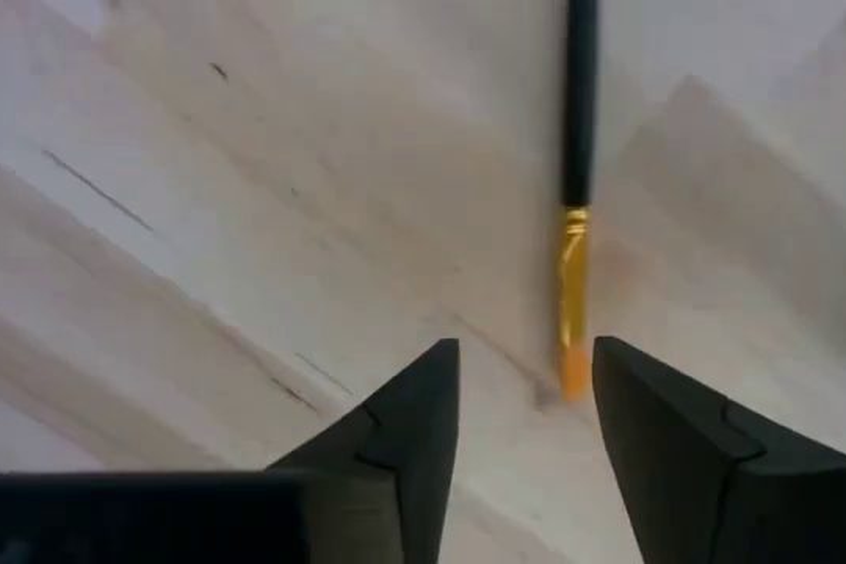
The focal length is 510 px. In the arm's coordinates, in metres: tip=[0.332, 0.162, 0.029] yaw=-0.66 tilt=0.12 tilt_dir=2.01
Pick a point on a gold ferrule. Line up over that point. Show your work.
Gold ferrule: at (577, 213)
Going straight down, the gripper lands at: (540, 306)
Error right in the picture ≈ 0.009 m
Error up in the picture ≈ 0.027 m
Picture right, in the arm's axes = (cos(yaw), sin(yaw)) = (cos(-0.66), sin(-0.66)) = (0.790, -0.613)
Picture up, in the arm's axes = (-sin(yaw), cos(yaw)) = (0.613, 0.790)
Move = error right · picture right + error up · picture up = 0.009 · (0.790, -0.613) + 0.027 · (0.613, 0.790) = (0.024, 0.016) m
New position = tip + move = (0.332, 0.162) + (0.024, 0.016) = (0.356, 0.178) m
Length of the move = √(0.024² + 0.016²) = 0.029 m
Already lined up (within 0.02 m)? 0.029 ≥ 0.02, so no
